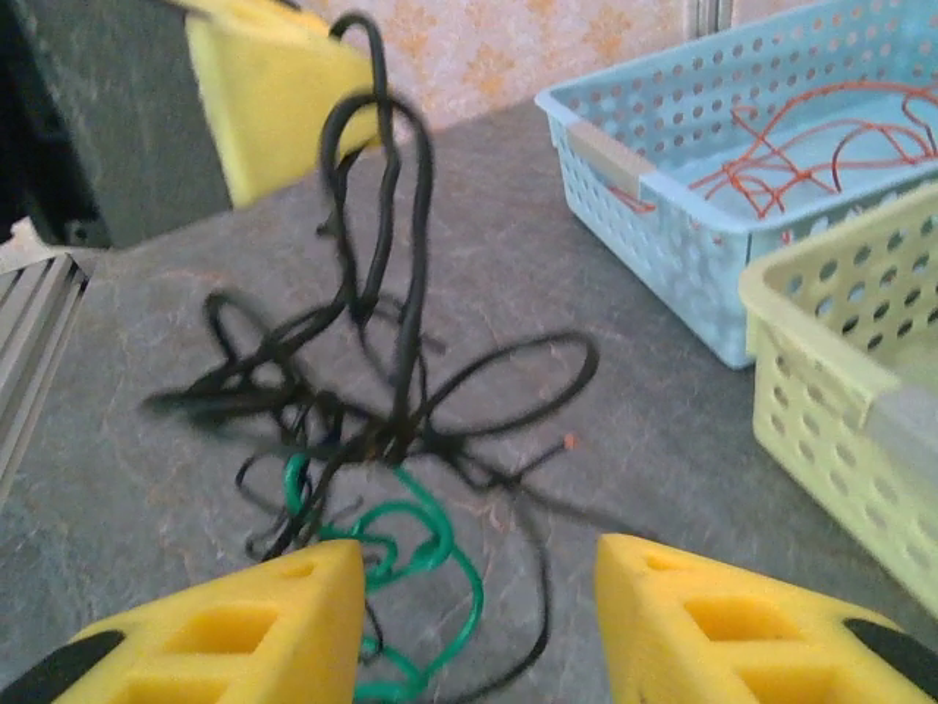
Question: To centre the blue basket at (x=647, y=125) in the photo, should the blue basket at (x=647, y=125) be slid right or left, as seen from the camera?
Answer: left

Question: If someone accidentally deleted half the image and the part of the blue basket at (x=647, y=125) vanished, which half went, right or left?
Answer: right

